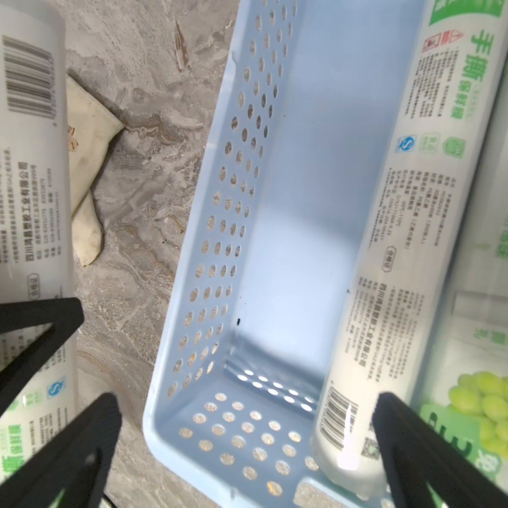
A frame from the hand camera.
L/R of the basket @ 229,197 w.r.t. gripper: left
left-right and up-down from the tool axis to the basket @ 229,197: left: 2 cm and up: 3 cm
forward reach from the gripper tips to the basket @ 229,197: 13 cm
